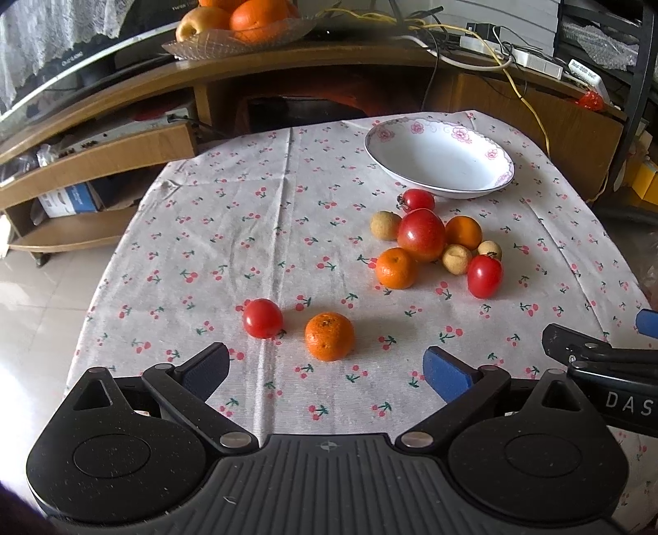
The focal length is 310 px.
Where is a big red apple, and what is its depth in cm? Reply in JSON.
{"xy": [420, 234], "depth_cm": 23.2}
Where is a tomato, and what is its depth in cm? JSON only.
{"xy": [262, 319], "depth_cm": 20.5}
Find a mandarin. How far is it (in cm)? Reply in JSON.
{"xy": [329, 336], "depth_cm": 18.9}
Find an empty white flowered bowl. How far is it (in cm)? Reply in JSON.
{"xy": [439, 163], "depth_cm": 35.1}
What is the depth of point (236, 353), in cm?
20.9
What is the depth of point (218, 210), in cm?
31.4
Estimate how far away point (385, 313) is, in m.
0.226
